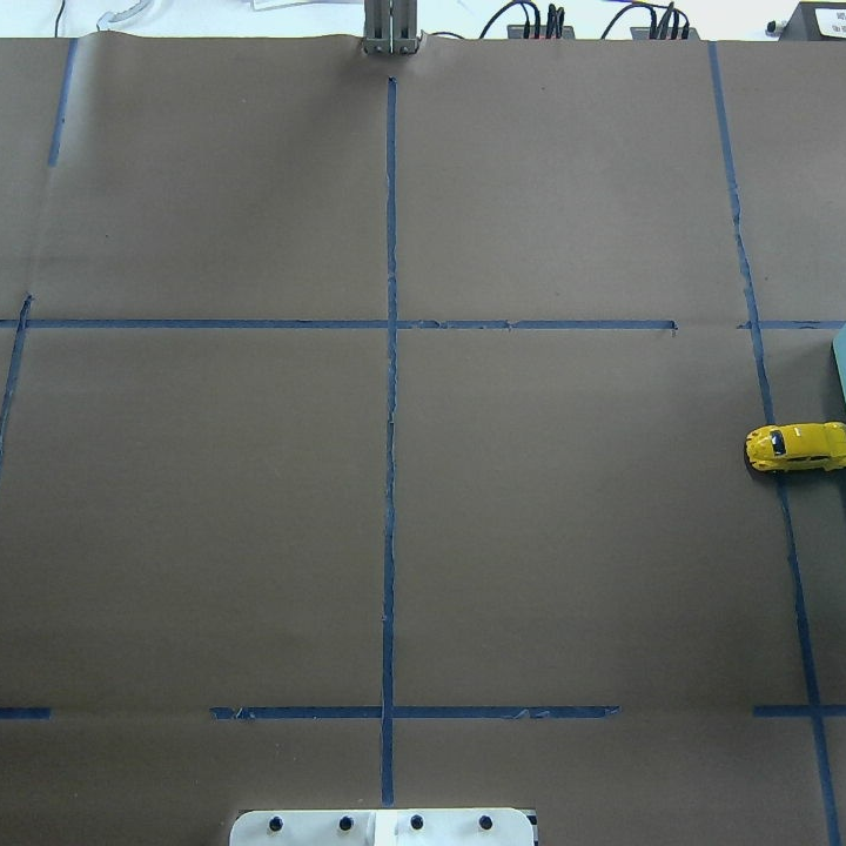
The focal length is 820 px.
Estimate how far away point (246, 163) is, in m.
0.973
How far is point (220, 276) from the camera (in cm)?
91.7
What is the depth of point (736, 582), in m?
0.797
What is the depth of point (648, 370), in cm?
88.6
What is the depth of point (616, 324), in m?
0.900
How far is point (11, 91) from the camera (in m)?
1.012
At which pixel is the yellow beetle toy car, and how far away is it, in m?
(783, 447), 0.811 m
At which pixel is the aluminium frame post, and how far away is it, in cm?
(389, 26), 99.3 cm
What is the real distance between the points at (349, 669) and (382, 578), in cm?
8.9
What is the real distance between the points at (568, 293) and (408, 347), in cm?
18.9
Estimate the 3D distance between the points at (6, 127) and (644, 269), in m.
0.772
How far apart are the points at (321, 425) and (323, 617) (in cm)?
19.7
